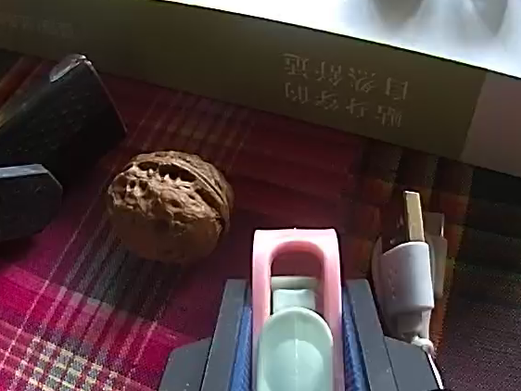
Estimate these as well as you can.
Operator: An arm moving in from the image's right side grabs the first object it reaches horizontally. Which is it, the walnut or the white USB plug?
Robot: the white USB plug
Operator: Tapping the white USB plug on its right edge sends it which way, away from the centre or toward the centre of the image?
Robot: toward the centre
